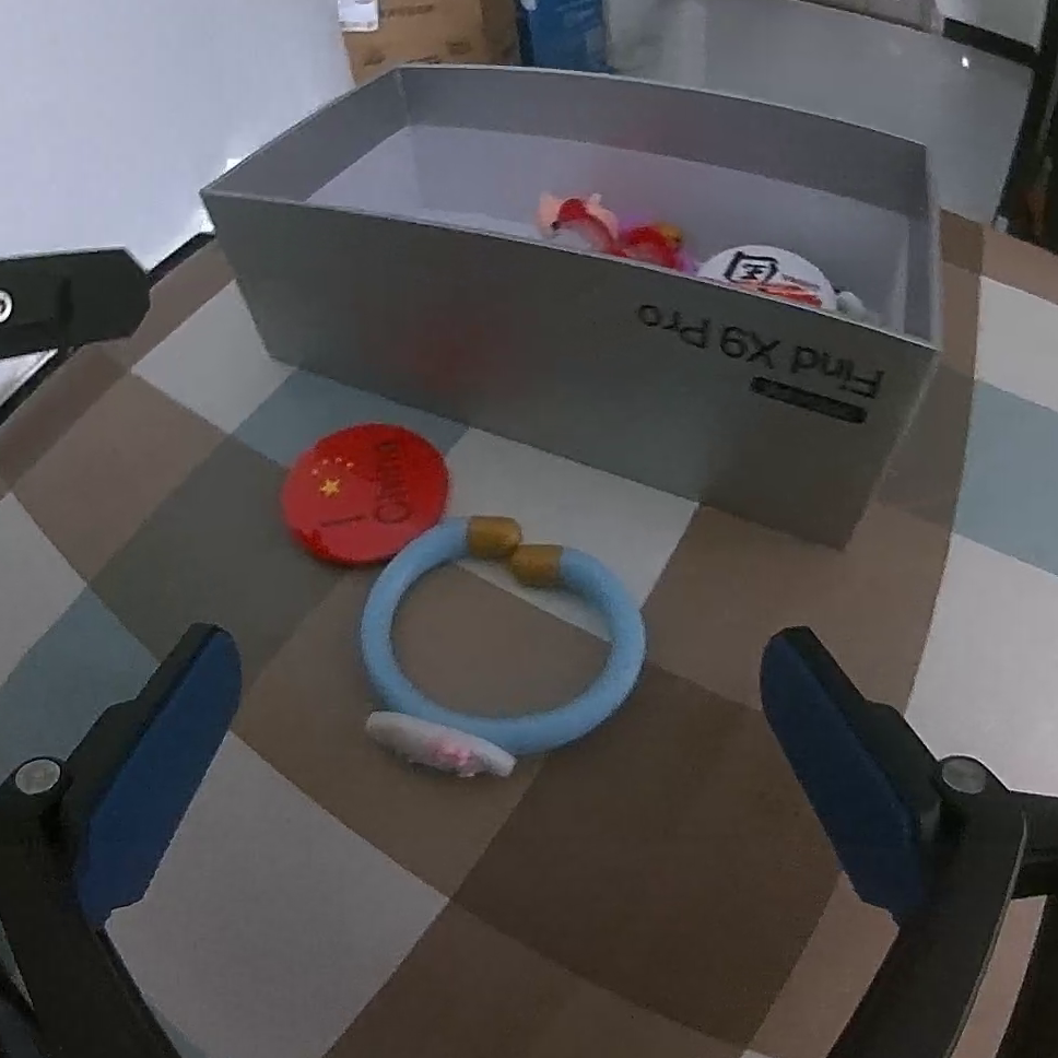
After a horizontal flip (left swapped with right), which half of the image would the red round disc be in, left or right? right
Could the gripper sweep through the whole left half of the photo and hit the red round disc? yes
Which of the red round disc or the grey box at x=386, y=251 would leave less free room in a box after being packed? the grey box
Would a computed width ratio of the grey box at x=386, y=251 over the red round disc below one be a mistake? yes
